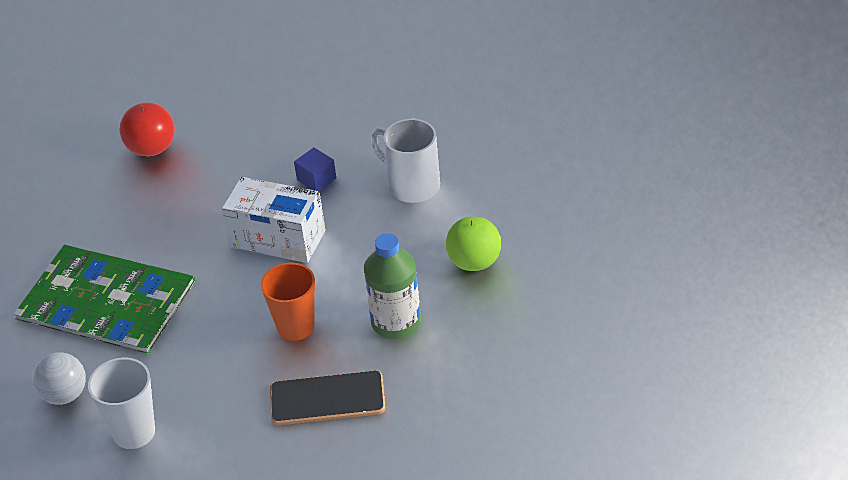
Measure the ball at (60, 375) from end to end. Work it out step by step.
True span ≈ 6.5 cm
Opposite edges: (40, 396), (77, 359)
Apparent span = √((77 − 40)² + (396 − 359)²) = 52 px
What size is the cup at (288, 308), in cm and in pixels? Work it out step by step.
True span ≈ 10.0 cm
Opposite edges: (288, 263), (288, 339)
Apparent span = 339 − 263 = 76 px
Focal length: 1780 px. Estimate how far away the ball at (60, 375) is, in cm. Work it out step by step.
Depth = focal length × true span ÷ apparent span = 1780 × 6.5 ÷ 52 = 222.5 cm
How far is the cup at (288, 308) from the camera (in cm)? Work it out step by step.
Depth = focal length × true span ÷ apparent span = 1780 × 10.0 ÷ 76 = 234.2 cm
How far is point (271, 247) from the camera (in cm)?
244.2
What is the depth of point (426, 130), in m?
2.50
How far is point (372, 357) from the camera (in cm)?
230.9
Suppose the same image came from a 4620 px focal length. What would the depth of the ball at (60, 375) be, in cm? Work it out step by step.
Depth = focal length × true span ÷ apparent span = 4620 × 6.5 ÷ 52 = 577.5 cm
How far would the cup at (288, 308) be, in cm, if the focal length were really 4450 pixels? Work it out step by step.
Depth = focal length × true span ÷ apparent span = 4450 × 10.0 ÷ 76 = 585.5 cm
